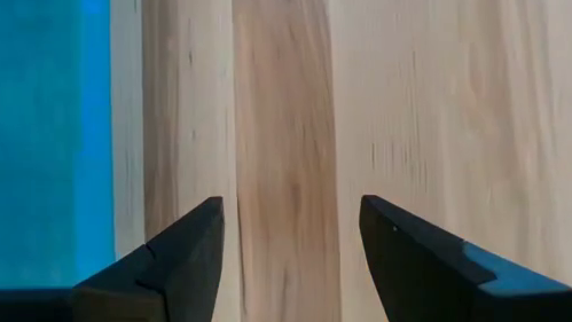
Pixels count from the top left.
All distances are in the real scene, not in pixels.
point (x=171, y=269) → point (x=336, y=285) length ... 11 cm
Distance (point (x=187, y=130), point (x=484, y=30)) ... 13 cm
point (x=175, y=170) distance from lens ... 17 cm
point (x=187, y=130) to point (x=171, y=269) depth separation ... 10 cm
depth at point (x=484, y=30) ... 16 cm
